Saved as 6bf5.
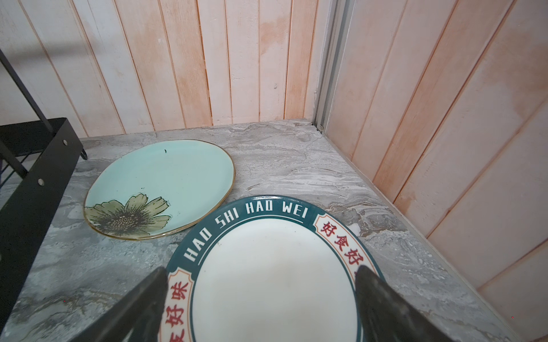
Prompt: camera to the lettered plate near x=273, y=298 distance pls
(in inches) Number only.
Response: 7.2

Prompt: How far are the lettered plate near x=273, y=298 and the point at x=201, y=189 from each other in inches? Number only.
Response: 6.8

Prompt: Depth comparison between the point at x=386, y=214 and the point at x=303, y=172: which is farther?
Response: point at x=303, y=172

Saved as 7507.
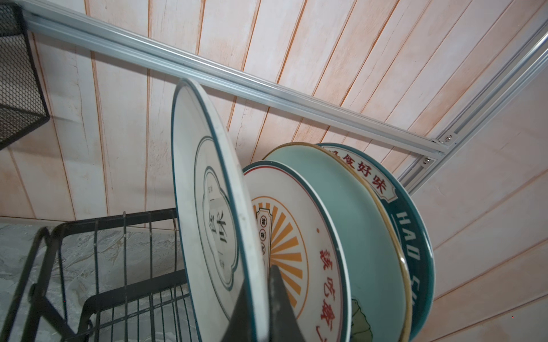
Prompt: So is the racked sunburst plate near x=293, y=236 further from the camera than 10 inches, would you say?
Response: No.

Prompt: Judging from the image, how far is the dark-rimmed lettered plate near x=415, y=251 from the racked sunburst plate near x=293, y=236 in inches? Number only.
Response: 3.7

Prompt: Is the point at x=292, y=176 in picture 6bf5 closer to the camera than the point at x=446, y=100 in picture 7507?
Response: Yes.

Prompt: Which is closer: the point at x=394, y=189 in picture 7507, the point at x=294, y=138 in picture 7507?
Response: point at x=394, y=189 in picture 7507

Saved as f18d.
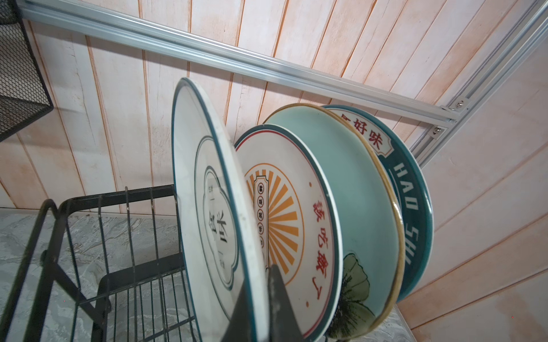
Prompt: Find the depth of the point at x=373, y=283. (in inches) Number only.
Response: 4.9

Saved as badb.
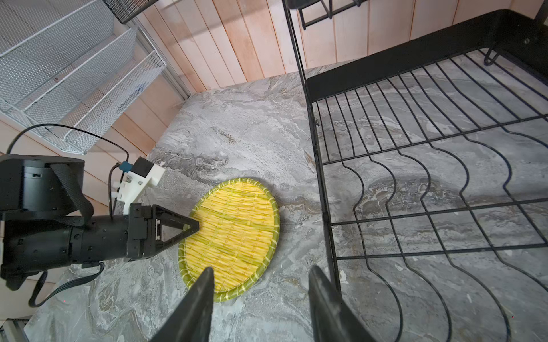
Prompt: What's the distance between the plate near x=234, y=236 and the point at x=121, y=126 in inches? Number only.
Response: 21.1

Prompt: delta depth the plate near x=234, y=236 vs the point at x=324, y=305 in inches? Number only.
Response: 9.1

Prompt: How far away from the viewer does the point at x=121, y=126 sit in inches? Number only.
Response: 23.5

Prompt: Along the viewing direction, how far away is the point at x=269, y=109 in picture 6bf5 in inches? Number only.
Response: 19.4

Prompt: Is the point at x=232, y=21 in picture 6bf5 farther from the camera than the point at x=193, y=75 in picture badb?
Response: No.

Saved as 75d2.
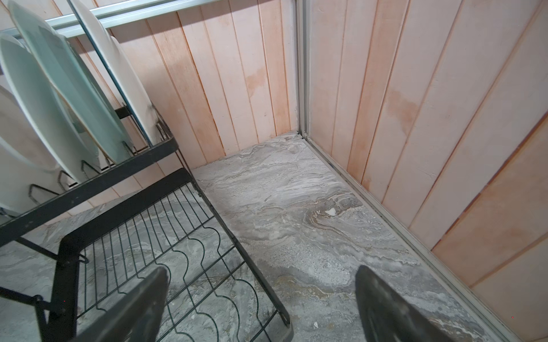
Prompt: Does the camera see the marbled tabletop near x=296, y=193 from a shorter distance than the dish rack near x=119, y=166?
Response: No.

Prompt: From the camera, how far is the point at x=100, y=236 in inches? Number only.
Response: 17.3

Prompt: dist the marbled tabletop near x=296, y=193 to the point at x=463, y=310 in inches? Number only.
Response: 12.1

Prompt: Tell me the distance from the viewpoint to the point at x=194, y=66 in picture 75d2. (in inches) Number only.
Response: 19.1

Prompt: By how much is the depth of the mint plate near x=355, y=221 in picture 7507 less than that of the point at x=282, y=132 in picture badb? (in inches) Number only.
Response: 10.5

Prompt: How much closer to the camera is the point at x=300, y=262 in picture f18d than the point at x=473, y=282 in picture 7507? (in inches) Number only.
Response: 9.4

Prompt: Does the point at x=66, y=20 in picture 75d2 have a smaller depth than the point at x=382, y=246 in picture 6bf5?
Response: No.

